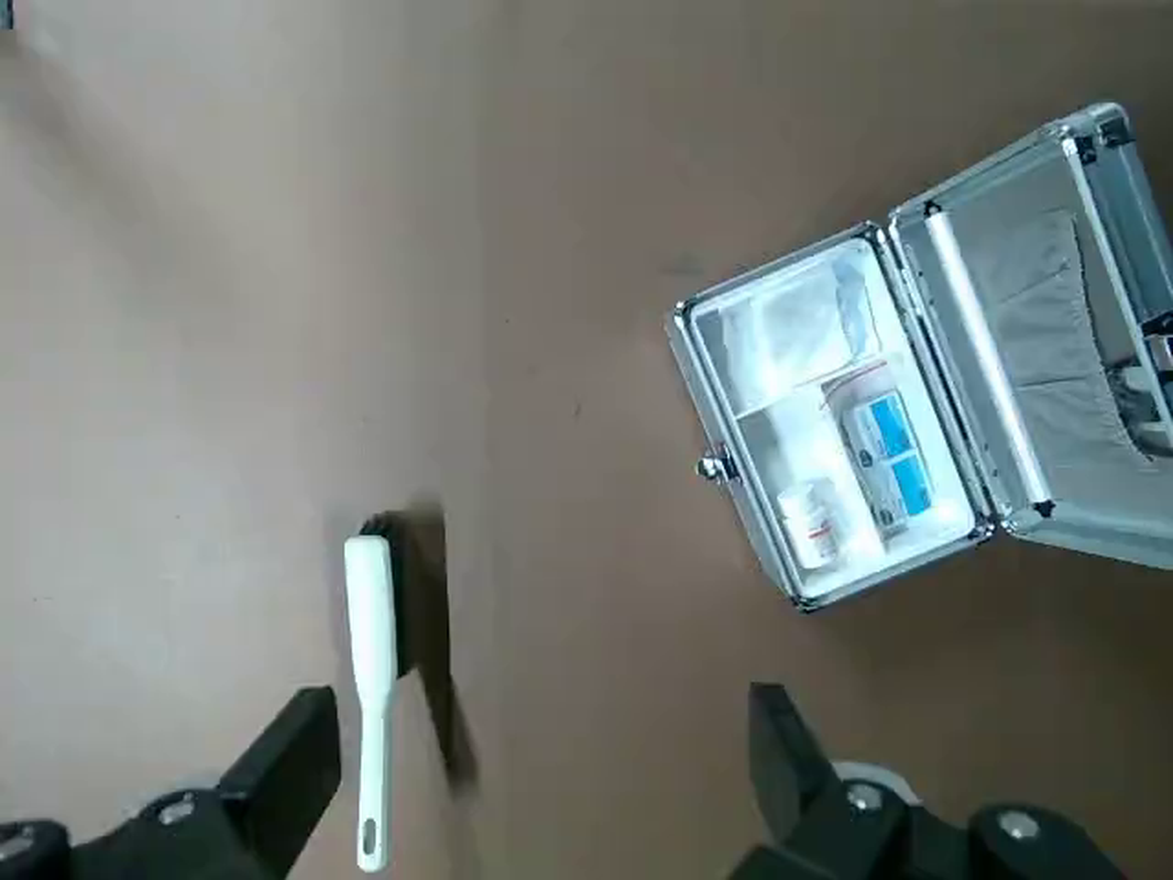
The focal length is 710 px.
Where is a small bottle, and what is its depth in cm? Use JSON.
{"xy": [803, 514], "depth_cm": 52.8}
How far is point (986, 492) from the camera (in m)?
0.511
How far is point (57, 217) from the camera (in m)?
0.629
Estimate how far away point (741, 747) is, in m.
0.654
